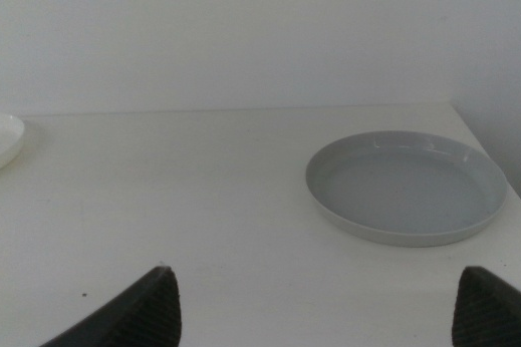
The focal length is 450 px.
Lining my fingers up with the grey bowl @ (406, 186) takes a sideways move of 10.2 cm right.
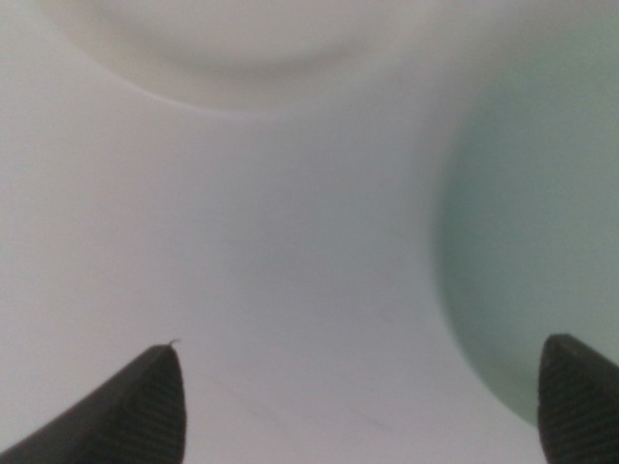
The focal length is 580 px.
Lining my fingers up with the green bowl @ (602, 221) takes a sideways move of 11.3 cm right.
